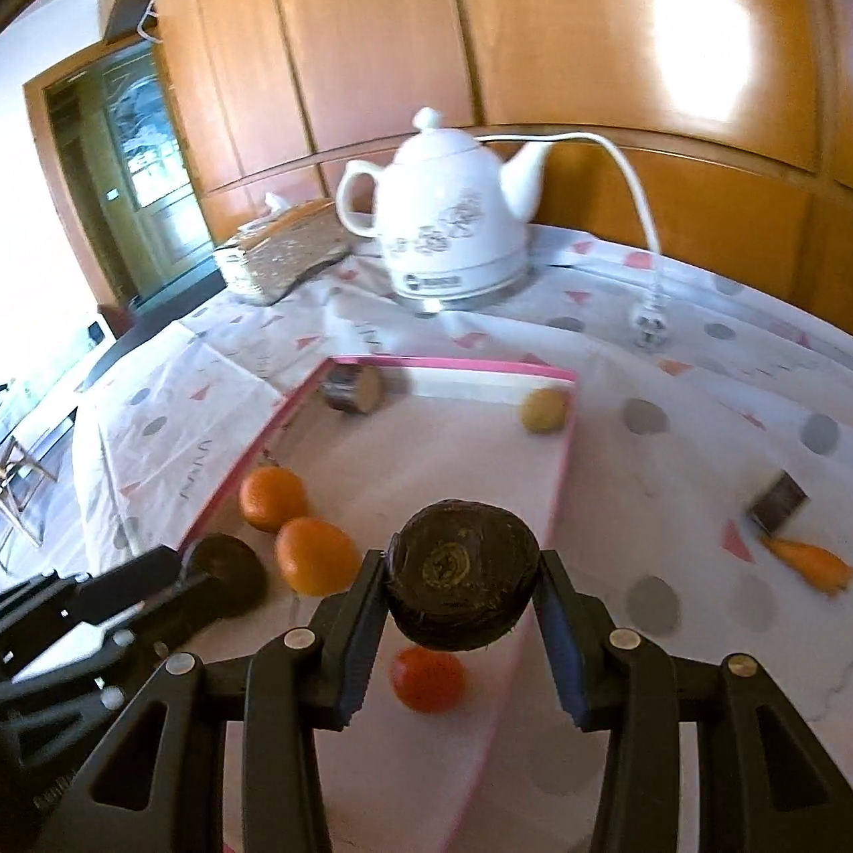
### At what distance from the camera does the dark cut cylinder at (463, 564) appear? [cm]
About 10.5cm.

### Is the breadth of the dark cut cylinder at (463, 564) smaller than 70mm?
yes

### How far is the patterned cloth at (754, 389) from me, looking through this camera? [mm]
232mm from the camera.

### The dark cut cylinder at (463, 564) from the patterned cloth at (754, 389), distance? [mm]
250mm

